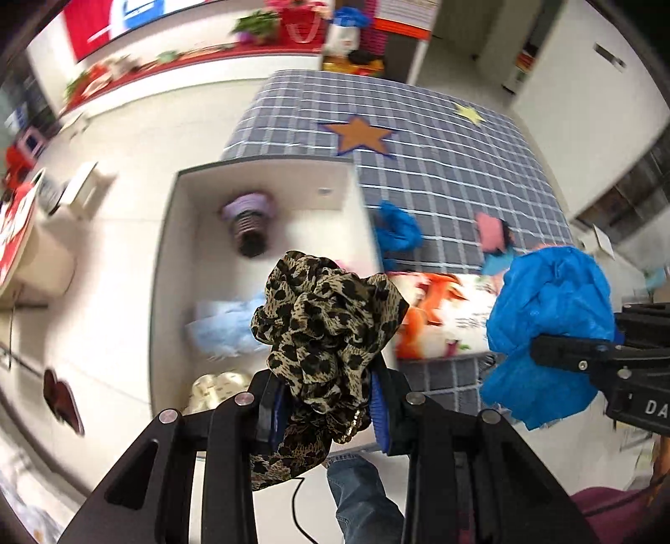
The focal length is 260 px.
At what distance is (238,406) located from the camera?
0.234 ft

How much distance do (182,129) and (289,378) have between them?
5.391 feet

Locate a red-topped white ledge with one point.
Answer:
[176,59]

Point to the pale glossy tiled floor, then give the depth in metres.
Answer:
(138, 126), 1.143 metres

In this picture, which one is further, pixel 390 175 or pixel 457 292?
pixel 390 175

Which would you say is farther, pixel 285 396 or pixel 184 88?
pixel 184 88

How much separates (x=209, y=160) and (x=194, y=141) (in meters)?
0.230

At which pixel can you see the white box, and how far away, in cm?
(268, 176), 26.8 cm

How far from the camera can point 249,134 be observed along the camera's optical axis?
0.392 metres

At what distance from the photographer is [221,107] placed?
1.210m

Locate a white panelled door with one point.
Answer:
(595, 84)

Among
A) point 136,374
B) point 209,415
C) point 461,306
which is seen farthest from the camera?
point 136,374

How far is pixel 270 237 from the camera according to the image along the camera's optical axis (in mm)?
328

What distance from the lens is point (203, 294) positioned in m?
0.291

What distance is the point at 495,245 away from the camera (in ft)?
1.125

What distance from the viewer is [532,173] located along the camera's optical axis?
1.549ft

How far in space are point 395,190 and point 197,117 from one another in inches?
58.32

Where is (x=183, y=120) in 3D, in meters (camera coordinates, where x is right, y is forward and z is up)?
(-0.897, 1.160, 1.024)

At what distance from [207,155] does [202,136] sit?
0.199 m

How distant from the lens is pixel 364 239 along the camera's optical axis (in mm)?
255

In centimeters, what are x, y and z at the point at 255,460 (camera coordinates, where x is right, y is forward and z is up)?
(-3.0, 8.3, -7.1)
